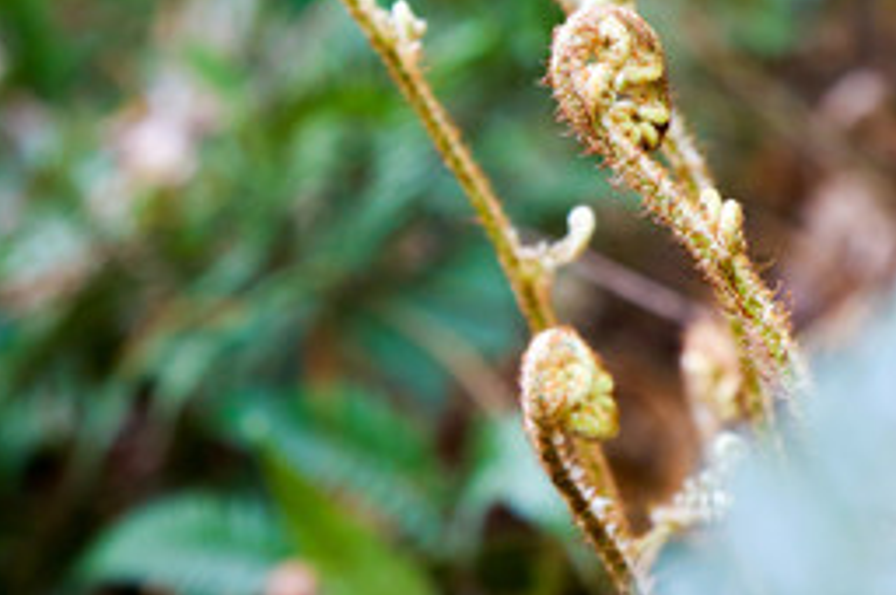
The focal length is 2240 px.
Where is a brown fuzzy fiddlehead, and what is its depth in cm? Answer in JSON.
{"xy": [631, 145], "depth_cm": 35.3}
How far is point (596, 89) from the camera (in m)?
0.352
